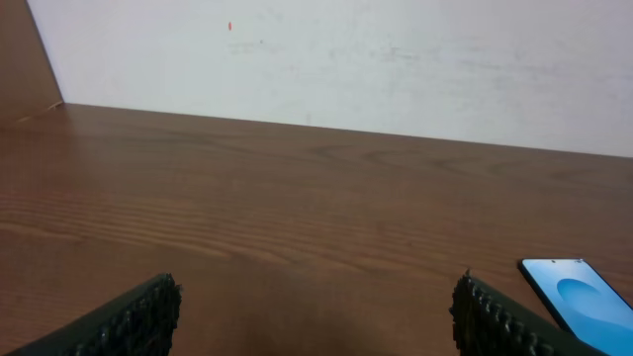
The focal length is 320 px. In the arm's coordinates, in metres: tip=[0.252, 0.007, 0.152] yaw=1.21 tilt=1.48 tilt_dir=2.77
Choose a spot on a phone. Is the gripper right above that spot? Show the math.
Phone: pixel (589, 311)
Where the gripper would land: below the picture
Error right in the picture ≈ 0.256 m
Error up in the picture ≈ 0.119 m
Picture right, in the arm's axes = (cos(yaw), sin(yaw)) = (cos(1.21), sin(1.21)) = (0.353, 0.936)
Picture up, in the arm's axes = (-sin(yaw), cos(yaw)) = (-0.936, 0.353)
Move = error right · picture right + error up · picture up = 0.256 · (0.353, 0.936) + 0.119 · (-0.936, 0.353) = (-0.021, 0.282) m
New position = tip + move = (0.252, 0.007) + (-0.021, 0.282) = (0.231, 0.289) m
Length of the move = √((-0.021)² + 0.282²) = 0.283 m
Lined up (within 0.02 m)? 0.283 ≥ 0.02, so no
